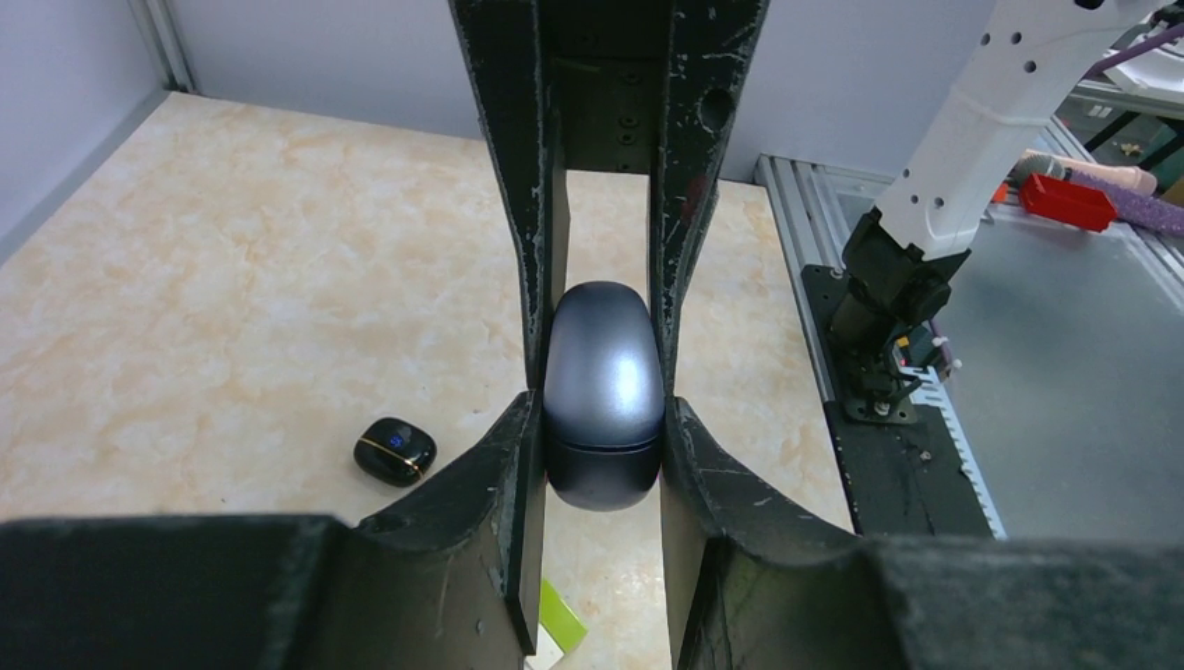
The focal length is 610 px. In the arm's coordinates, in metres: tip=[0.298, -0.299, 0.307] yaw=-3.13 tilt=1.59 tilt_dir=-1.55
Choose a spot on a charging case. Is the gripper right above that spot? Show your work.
Charging case: at (603, 391)
Going straight down, the gripper lands at: (601, 413)
Error right in the image ≈ -0.002 m
Error up in the image ≈ -0.010 m (as if seen from straight overhead; perspective puts the point's pixel above the landing spot)
Image right, in the arm's axes = (cos(yaw), sin(yaw)) = (cos(-3.13), sin(-3.13)) = (-1.000, -0.012)
Image up, in the arm's axes = (-sin(yaw), cos(yaw)) = (0.012, -1.000)
Move = error right × image right + error up × image up = -0.002 × (-1.000, -0.012) + (-0.010) × (0.012, -1.000) = (0.002, 0.010) m
Target = tip + move = (0.298, -0.299) + (0.002, 0.010) = (0.300, -0.289) m
Distance to move = √(0.002² + 0.010²) = 0.010 m
Lined up (within 0.02 m)? 0.010 < 0.02, so yes
